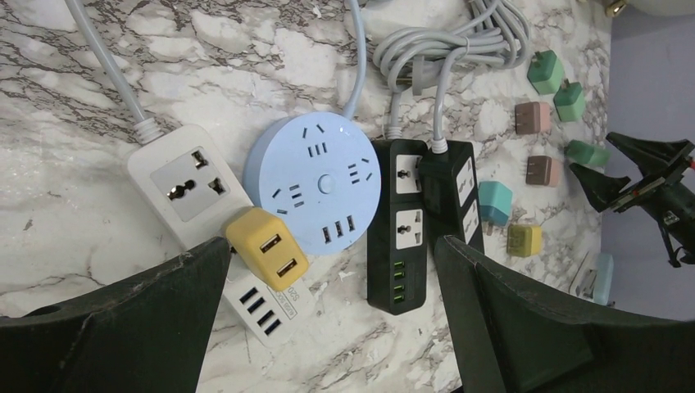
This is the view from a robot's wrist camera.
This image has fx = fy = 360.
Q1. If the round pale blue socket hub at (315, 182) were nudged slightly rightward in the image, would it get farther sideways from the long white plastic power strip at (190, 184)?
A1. yes

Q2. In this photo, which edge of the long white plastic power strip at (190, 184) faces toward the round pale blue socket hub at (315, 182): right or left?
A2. right

